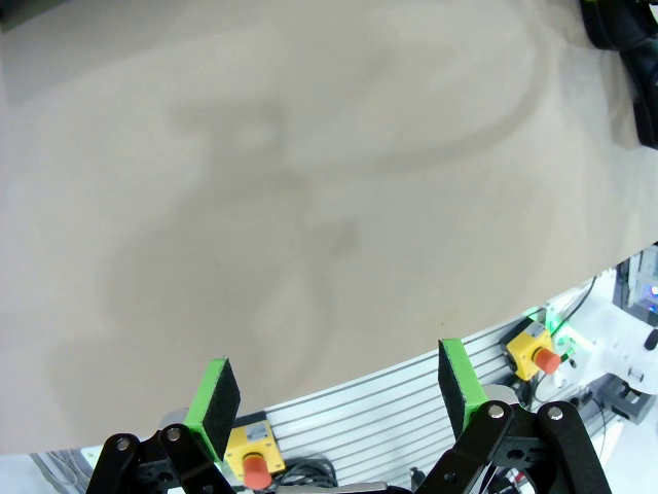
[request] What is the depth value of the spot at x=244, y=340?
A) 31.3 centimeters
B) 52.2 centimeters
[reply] A
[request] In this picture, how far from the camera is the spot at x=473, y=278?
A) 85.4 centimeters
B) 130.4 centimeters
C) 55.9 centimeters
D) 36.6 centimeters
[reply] D
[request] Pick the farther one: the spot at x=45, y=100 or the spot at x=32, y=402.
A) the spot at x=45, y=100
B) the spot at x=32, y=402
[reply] B
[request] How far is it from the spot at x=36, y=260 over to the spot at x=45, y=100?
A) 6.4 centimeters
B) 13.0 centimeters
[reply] B
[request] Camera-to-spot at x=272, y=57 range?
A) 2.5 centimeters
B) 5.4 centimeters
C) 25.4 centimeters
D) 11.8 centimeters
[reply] C
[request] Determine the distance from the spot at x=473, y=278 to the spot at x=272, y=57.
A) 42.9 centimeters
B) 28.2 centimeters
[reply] B
